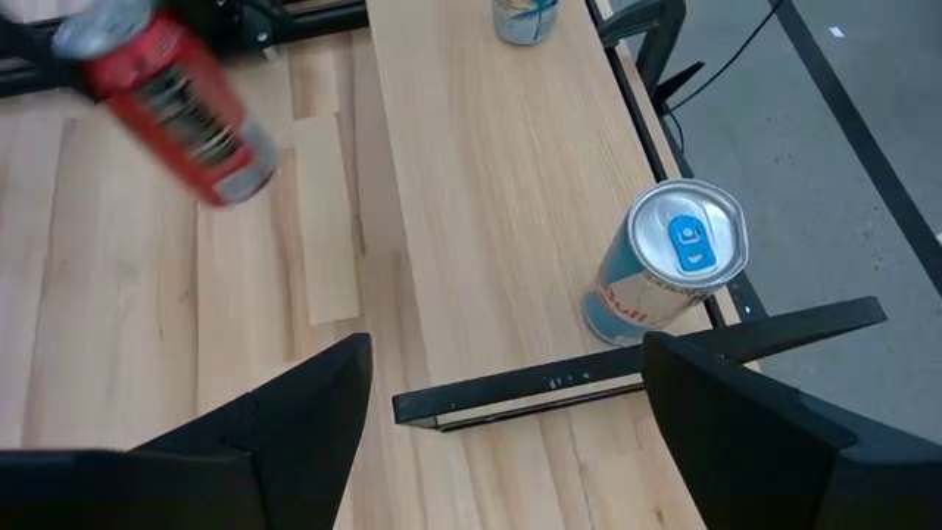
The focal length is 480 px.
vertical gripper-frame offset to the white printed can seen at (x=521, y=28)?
103 mm up.
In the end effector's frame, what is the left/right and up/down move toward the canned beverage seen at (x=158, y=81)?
173 mm left, 60 mm up.
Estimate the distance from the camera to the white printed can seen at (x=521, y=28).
Around 397 mm.
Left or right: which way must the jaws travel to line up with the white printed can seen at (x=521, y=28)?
Right.
